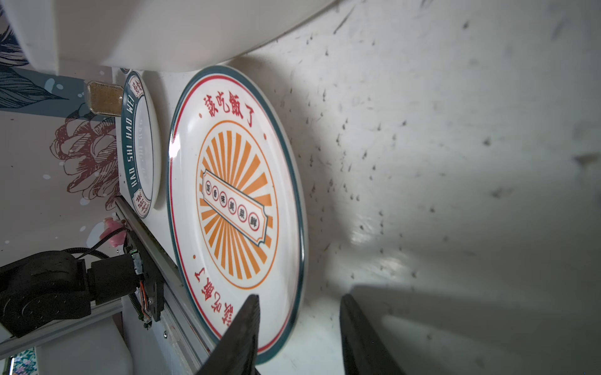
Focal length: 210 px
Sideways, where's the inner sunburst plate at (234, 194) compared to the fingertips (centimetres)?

Roughly 4.6 centimetres to the left.

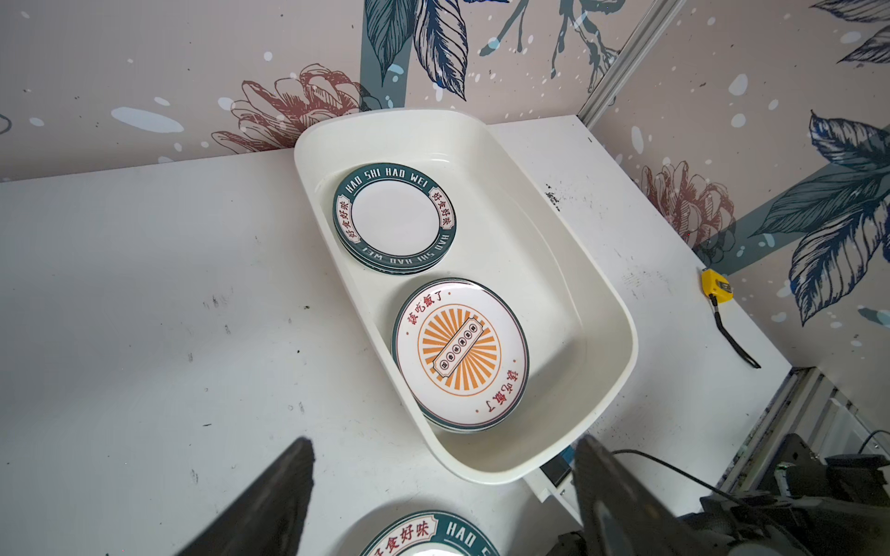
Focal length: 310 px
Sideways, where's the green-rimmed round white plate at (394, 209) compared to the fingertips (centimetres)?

Roughly 7.4 centimetres to the left.

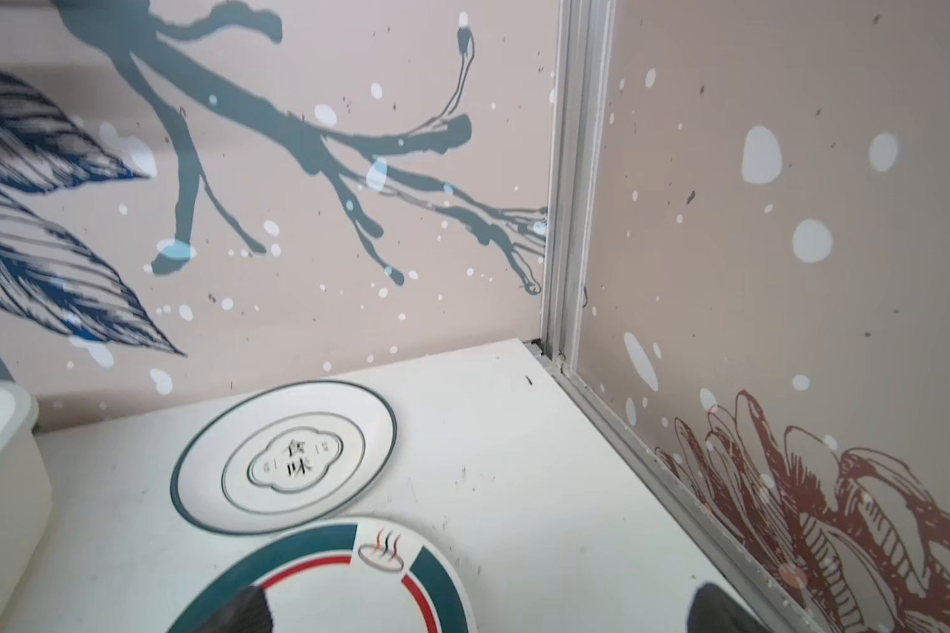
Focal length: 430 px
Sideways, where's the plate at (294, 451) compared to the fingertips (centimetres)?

Roughly 17.1 centimetres to the left.

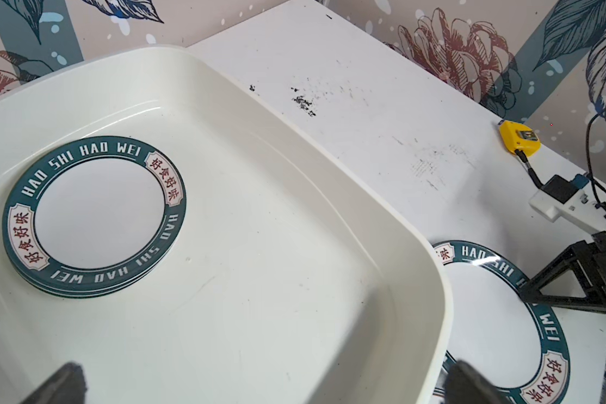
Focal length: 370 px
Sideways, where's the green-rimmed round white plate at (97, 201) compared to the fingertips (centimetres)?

Roughly 18.5 centimetres to the left.

